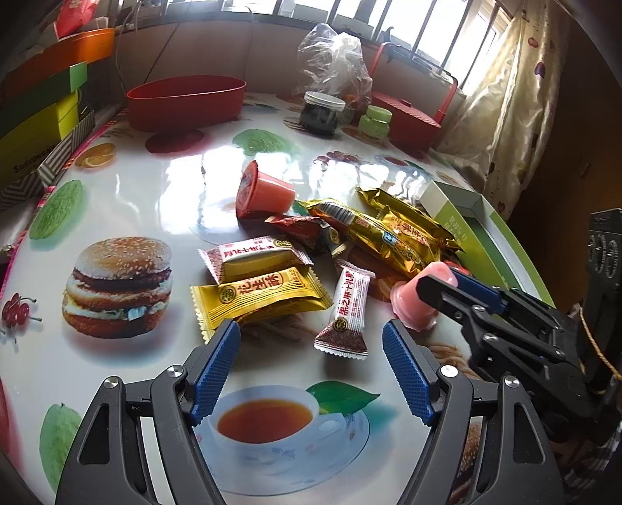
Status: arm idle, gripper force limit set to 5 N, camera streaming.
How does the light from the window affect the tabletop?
It makes bright, glaring reflections on the shiny surface.
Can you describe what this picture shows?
A gripper with blue pads reaches toward wrapped snacks and small cups on a shiny, food-printed table, with containers, a plastic bag and a barred window behind.
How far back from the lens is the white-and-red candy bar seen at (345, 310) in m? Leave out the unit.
0.143
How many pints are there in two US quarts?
There are four US pints in two US quarts.
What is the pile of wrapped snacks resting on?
The wrapped snacks are resting on a table with a glossy cover printed with food pictures.
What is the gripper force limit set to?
5 N
